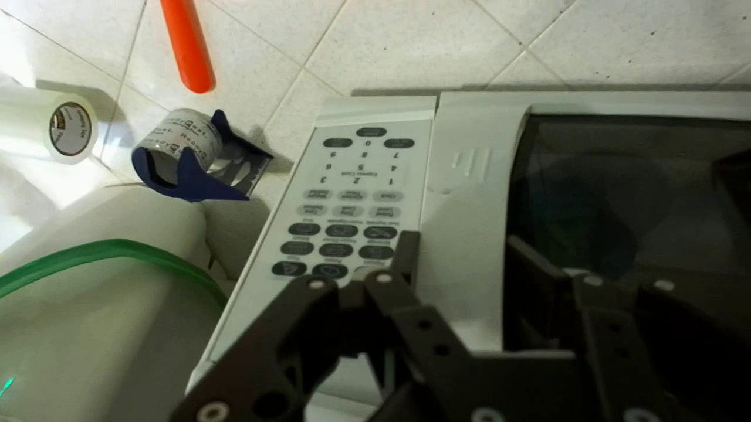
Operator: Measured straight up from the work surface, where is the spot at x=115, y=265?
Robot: about 101 mm
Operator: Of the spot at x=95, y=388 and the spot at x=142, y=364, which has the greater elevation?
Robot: the spot at x=95, y=388
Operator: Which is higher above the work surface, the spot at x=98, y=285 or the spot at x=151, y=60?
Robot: the spot at x=98, y=285
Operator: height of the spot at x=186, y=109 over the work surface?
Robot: about 0 mm
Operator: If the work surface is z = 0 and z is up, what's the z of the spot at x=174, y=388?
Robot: about 155 mm
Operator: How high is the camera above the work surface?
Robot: about 287 mm
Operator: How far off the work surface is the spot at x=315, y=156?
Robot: about 74 mm
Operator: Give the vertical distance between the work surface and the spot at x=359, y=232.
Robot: about 138 mm
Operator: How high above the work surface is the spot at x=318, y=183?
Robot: about 99 mm
